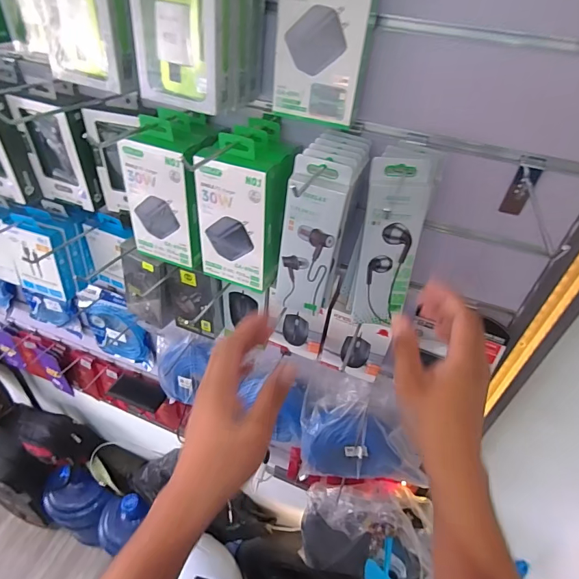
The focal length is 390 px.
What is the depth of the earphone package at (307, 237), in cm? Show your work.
Edge pixels: (320, 159), (281, 320)
True span ≈ 19.0 cm
Span in pixels = √((320 − 281)² + (320 − 159)²) = 166 px
Depth = focal length × true span ÷ span in pixels = 390 × 19.0 ÷ 166 = 44.6 cm
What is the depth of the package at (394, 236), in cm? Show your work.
Edge pixels: (405, 150), (381, 325)
True span ≈ 20.2 cm
Span in pixels = √((405 − 381)² + (325 − 150)²) = 177 px
Depth = focal length × true span ÷ span in pixels = 390 × 20.2 ÷ 177 = 44.5 cm
